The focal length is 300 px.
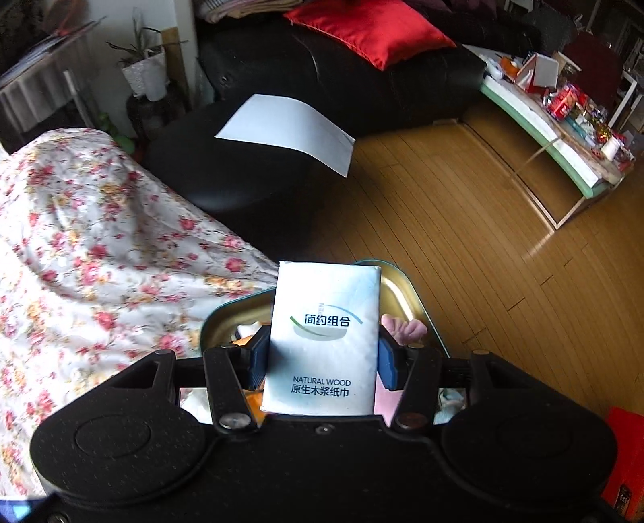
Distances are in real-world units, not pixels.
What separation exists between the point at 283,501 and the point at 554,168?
151.8cm

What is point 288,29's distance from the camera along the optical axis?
2.229 ft

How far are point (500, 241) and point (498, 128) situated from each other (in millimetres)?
681

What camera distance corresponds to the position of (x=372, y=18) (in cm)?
64.7

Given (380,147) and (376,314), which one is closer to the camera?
(376,314)

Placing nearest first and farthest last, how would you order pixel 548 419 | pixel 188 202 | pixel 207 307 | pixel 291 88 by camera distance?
1. pixel 548 419
2. pixel 207 307
3. pixel 188 202
4. pixel 291 88

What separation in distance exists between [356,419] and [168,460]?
4.3cm

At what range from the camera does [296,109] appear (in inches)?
22.61

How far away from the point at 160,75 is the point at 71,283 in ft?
2.23

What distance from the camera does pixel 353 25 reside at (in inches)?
25.05

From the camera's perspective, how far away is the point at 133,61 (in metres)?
0.56

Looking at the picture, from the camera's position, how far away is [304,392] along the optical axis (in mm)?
110

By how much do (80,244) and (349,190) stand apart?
2.286 feet

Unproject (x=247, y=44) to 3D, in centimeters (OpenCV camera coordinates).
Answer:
(-20.5, -58.0, 62.8)

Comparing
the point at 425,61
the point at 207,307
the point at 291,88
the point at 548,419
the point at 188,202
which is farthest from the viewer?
the point at 425,61

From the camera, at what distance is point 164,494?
1.42 inches

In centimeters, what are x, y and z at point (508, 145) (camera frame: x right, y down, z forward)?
(79.3, -50.5, 105.0)

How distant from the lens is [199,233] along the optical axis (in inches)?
14.78

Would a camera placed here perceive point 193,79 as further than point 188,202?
Yes

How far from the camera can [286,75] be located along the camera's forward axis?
62.0cm

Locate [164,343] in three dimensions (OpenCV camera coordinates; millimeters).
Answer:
(-147, 74, 240)

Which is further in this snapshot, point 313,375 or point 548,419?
point 313,375

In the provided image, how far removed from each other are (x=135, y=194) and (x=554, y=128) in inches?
44.88
